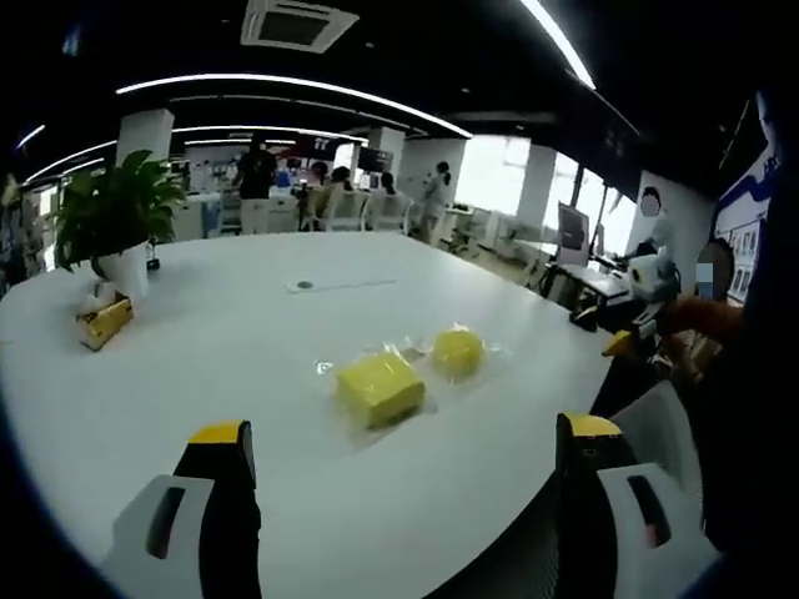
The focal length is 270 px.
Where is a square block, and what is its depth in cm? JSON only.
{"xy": [378, 386], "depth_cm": 28.8}
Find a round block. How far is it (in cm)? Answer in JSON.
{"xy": [457, 352], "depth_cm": 38.9}
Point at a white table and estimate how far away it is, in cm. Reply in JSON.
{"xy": [225, 336], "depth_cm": 36.2}
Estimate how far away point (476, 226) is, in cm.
475.0
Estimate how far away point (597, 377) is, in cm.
42.2
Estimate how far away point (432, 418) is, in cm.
30.6
